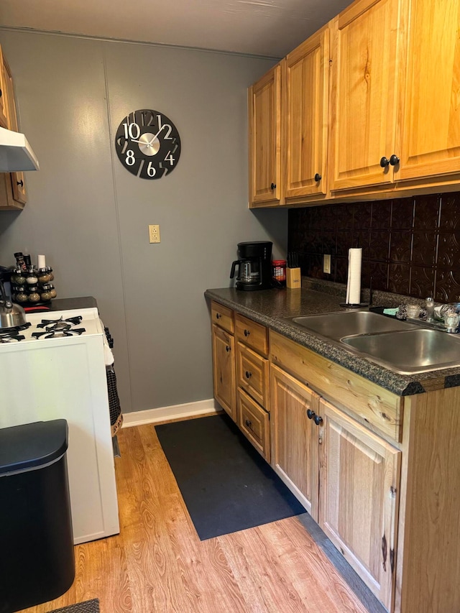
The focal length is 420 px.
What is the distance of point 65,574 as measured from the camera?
1.58m

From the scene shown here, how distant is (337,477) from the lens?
4.92ft

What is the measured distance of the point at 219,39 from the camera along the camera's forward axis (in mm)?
2484

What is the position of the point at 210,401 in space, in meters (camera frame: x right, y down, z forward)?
(-0.14, 0.68, 3.04)

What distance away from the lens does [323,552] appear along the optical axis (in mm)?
1716

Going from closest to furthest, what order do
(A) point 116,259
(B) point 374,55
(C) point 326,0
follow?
1. (B) point 374,55
2. (C) point 326,0
3. (A) point 116,259

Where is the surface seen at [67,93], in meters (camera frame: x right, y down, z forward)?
(-0.93, -1.21, 2.41)

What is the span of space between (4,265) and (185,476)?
157 cm

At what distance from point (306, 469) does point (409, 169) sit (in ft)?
3.99

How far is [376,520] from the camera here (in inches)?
51.3

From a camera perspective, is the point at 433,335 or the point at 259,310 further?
the point at 259,310

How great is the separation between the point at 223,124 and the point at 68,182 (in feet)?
3.44

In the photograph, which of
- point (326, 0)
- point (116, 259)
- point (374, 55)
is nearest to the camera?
point (374, 55)

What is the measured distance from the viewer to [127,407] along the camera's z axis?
284cm

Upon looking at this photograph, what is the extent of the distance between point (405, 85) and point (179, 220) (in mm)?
1598

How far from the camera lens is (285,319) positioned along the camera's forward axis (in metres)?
1.88

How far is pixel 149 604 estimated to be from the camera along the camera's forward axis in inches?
59.6

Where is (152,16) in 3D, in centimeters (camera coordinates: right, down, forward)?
(-40, -149, 218)

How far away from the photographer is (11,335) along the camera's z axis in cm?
171

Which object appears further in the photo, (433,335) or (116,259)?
(116,259)

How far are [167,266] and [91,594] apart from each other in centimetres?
180

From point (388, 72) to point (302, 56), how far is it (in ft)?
2.18

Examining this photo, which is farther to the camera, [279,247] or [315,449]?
[279,247]
